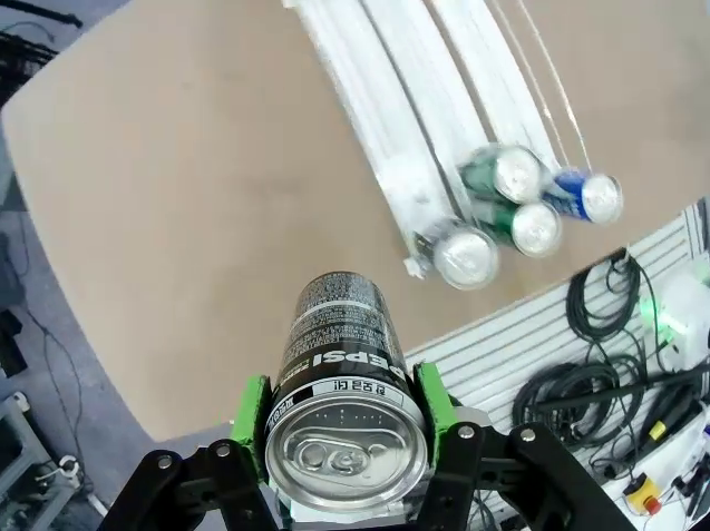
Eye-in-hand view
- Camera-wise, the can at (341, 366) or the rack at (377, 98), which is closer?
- The can is closer to the camera.
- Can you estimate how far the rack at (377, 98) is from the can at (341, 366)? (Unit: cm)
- The distance is about 38.4 centimeters.
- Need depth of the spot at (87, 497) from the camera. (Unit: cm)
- Close to 164.2 centimeters.
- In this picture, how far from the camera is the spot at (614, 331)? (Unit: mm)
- It's about 669 millimeters away.
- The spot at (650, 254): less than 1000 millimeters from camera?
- yes
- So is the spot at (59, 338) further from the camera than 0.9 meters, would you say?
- yes
